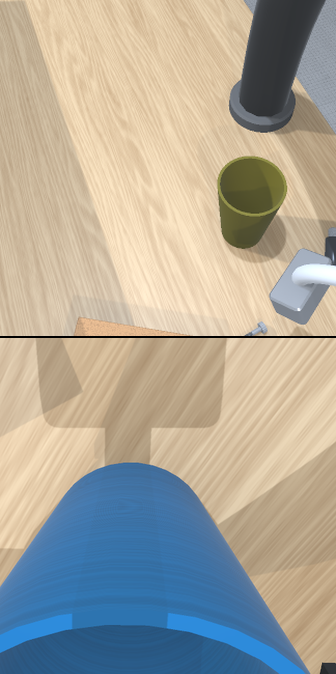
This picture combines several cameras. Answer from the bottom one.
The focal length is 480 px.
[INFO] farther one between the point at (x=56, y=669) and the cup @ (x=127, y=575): the point at (x=56, y=669)
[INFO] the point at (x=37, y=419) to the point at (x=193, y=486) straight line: 5.8 cm
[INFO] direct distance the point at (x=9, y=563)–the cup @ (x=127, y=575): 11.0 cm
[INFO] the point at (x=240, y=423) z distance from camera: 16.2 cm
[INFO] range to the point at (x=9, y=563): 18.0 cm
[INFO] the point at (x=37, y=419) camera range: 15.7 cm
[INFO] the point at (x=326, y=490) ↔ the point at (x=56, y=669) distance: 11.0 cm
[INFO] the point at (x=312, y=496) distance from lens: 17.5 cm
